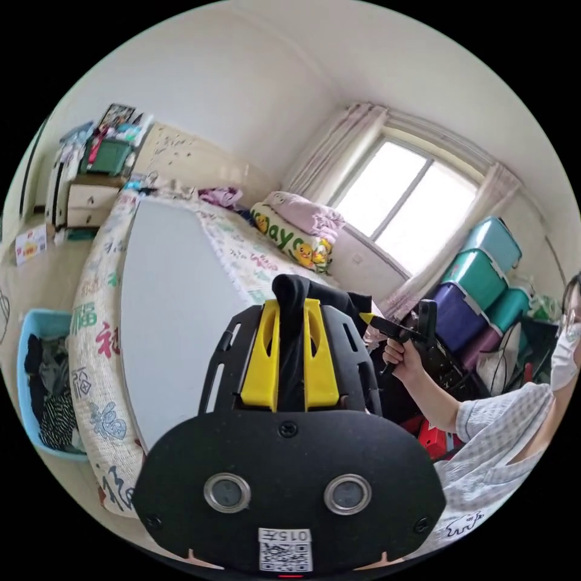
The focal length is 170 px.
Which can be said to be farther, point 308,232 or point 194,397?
point 308,232

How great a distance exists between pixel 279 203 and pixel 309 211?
15.96 inches

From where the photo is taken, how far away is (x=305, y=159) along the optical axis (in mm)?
1883

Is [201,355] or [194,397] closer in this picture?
[194,397]

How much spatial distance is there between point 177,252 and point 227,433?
79.9 centimetres

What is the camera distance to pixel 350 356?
77 millimetres

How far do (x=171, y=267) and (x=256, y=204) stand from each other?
1.482m

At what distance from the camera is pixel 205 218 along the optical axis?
1.131 meters

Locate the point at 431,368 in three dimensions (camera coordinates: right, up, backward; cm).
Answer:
(91.9, -47.9, -82.3)

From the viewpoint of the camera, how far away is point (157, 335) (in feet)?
1.080

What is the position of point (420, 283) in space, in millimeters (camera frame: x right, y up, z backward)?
(1098, 105, -1204)

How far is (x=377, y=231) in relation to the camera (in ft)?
5.668

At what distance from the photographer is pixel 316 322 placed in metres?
0.099

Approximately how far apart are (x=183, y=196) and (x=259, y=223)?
797mm

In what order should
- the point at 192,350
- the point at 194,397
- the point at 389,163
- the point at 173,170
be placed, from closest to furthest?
the point at 194,397, the point at 192,350, the point at 173,170, the point at 389,163

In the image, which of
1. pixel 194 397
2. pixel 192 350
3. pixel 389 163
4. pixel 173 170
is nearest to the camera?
pixel 194 397

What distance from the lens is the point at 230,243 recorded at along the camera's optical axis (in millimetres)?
1033

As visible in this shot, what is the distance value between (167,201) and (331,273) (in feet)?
5.736

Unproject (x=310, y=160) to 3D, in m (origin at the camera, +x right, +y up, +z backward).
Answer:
(0.239, 1.779, -1.807)

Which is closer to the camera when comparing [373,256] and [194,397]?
[194,397]

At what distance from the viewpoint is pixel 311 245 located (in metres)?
1.370

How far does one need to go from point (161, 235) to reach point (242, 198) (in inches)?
63.84

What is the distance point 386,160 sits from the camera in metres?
1.576
